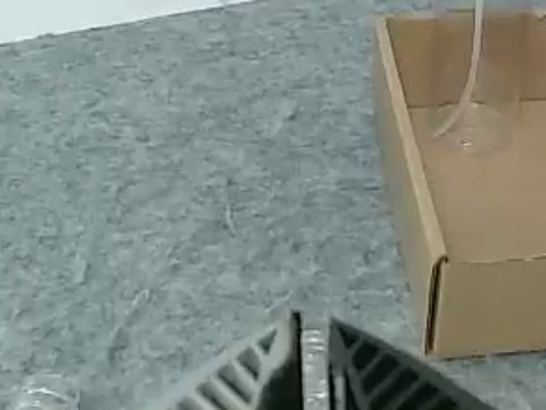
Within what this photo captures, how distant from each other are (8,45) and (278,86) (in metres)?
0.182

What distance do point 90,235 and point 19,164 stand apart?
0.075 metres

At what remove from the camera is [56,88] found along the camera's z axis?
1.727 ft

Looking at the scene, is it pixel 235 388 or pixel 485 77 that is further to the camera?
pixel 485 77

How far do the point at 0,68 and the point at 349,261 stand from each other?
0.901ft

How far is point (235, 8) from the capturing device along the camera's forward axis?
0.581 meters

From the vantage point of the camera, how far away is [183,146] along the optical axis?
1.555 feet

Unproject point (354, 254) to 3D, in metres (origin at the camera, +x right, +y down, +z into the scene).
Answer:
(0.039, 0.024, 0.401)

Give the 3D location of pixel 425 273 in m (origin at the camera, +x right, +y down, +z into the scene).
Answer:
(0.060, 0.027, 0.326)

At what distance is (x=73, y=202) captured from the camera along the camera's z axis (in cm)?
44.6

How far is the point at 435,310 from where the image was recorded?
32.4 cm

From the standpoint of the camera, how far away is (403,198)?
37.3cm

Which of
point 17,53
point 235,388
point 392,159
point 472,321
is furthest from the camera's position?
point 17,53

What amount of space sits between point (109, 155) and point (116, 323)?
4.77 inches

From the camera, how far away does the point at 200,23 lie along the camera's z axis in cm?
57.0

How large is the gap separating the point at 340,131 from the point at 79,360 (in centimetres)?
19.0

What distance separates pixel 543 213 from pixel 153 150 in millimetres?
212

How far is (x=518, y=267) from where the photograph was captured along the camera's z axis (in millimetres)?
304

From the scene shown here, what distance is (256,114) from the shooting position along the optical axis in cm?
49.1

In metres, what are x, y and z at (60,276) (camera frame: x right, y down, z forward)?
(-0.097, 0.033, 0.407)

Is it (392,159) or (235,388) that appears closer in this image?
(235,388)

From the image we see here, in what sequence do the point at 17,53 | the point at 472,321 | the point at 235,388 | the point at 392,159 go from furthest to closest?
the point at 17,53
the point at 392,159
the point at 472,321
the point at 235,388
